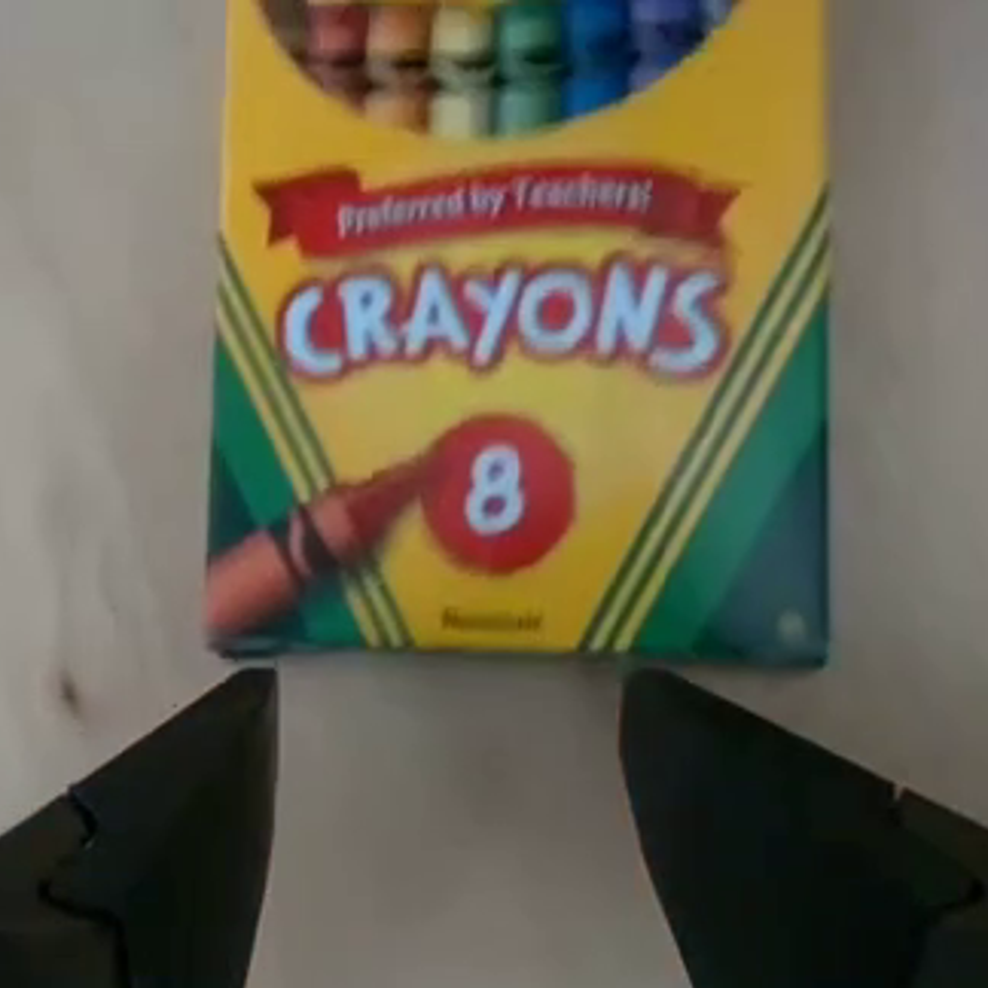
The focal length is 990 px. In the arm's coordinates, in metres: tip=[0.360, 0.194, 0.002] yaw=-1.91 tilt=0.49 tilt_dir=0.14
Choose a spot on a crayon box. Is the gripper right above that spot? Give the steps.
Crayon box: at (516, 461)
Going straight down, the gripper lands at: (479, 701)
Error right in the picture: about 0.006 m
Error up in the picture: about 0.029 m
Picture right, in the arm's axes = (cos(yaw), sin(yaw)) = (cos(-1.91), sin(-1.91)) = (-0.333, -0.943)
Picture up, in the arm's axes = (-sin(yaw), cos(yaw)) = (0.943, -0.333)
Move = error right * picture right + error up * picture up = 0.006 * (-0.333, -0.943) + 0.029 * (0.943, -0.333) = (0.025, -0.015) m
Goal = tip + move = (0.360, 0.194) + (0.025, -0.015) = (0.385, 0.179) m
Distance to move = sqrt(0.025^2 + (-0.015)^2) = 0.029 m
Lined up (within 0.02 m)? 0.029 >= 0.02, so no
